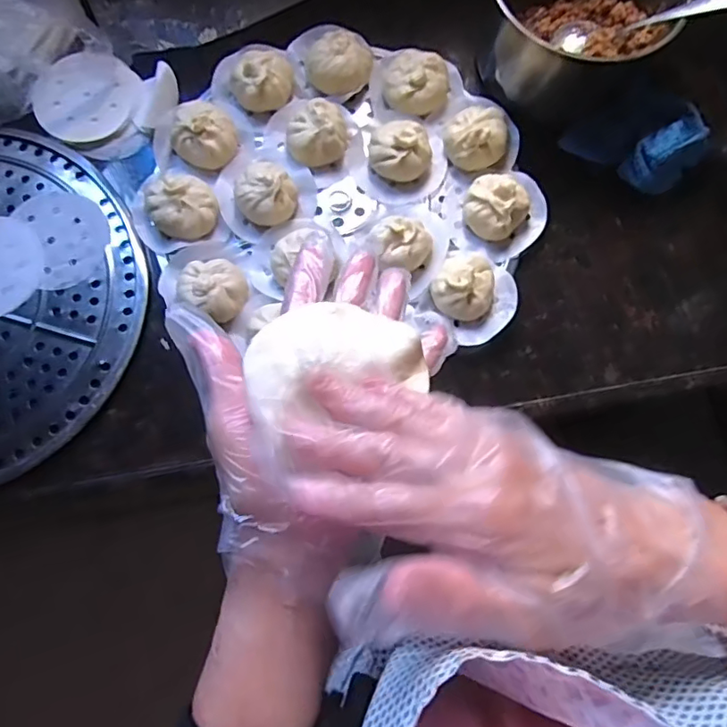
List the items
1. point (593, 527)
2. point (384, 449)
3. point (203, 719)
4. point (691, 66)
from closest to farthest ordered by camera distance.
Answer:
point (593, 527), point (384, 449), point (203, 719), point (691, 66)

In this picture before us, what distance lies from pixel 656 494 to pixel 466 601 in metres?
0.098

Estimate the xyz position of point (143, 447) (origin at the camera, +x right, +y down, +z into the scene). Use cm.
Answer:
(-19.1, 7.2, 47.9)

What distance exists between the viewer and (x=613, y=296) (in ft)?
1.704

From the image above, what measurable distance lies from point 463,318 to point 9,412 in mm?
407

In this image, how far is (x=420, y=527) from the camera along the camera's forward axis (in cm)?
20.4

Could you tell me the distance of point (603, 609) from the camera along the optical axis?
19.4 cm

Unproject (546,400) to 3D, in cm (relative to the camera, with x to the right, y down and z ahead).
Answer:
(16.1, 3.3, 48.7)

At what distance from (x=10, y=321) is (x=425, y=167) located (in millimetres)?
409

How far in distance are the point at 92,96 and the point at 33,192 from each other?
11.4 centimetres

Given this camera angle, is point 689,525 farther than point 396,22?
No

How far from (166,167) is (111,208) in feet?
0.220

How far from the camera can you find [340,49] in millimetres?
543

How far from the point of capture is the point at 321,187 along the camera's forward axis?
1.778 feet

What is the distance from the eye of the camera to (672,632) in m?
0.208

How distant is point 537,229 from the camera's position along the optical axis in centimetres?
52.0

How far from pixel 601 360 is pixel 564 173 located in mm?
190

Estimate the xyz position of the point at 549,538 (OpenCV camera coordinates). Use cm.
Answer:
(6.6, 6.2, 19.5)

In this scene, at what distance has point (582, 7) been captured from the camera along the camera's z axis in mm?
560

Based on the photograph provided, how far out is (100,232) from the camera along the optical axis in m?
0.522

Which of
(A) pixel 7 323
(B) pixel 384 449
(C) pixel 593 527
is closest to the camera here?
(C) pixel 593 527

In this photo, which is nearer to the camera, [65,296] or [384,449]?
[384,449]

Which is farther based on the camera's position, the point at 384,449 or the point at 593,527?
the point at 384,449
